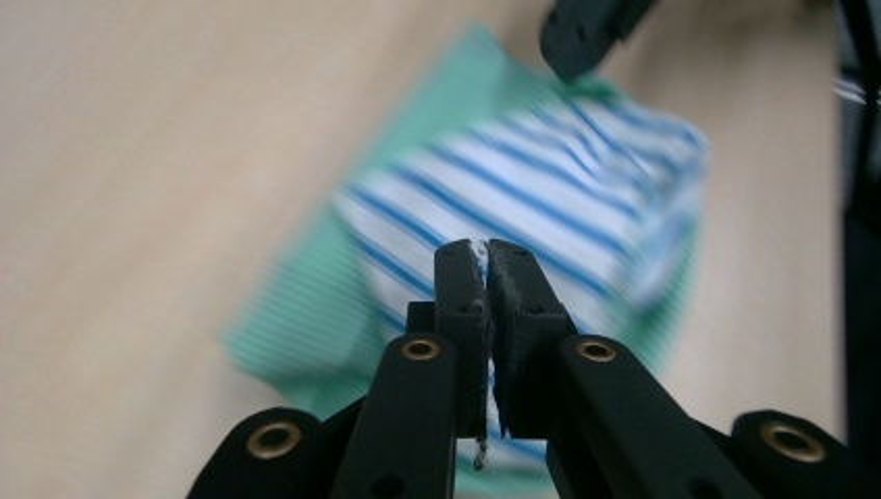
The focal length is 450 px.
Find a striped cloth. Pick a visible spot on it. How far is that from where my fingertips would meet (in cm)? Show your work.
Where the fingertips would meet: at (481, 275), depth ≈ 11.2 cm
Striped cloth: at (570, 179), depth ≈ 18.9 cm
Forward = object depth − fingertip depth = 18.9 − 11.2 = 7.7 cm
Right of the fingertips ≈ 4.5 cm
Down from the fingertips ≈ -3.6 cm
Distance = √(forward² + right² + down²) = √(7.7² + 4.5² + (-3.6)²) = 9.6 cm
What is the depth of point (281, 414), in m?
0.061
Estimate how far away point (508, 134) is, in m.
0.199
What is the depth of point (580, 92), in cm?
21.1
